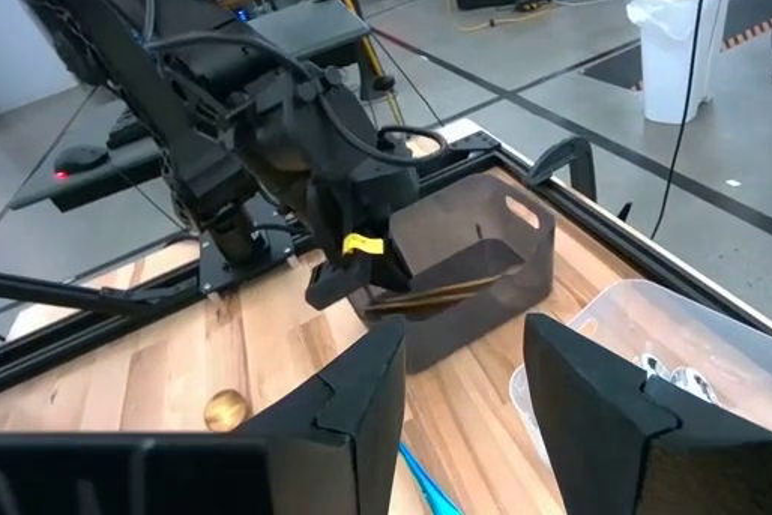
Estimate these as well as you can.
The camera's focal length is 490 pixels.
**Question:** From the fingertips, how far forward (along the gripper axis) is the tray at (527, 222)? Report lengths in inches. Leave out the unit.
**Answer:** 15.2

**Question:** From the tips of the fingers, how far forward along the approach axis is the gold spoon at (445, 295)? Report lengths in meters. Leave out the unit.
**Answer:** 0.344

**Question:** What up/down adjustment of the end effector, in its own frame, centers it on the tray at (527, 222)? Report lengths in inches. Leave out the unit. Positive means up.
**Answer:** -3.9

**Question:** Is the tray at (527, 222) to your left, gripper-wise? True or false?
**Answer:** false

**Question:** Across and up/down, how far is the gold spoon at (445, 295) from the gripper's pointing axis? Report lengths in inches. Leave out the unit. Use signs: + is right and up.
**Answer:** [0.3, -6.3]

